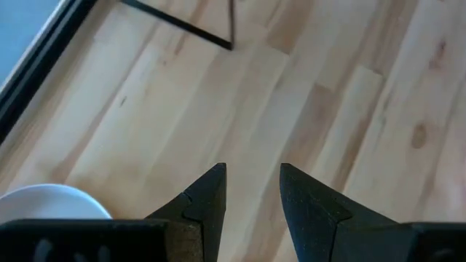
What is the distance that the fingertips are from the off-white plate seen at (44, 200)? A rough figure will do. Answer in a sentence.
Distance from the claw tips to the off-white plate is estimated at 0.30 m.

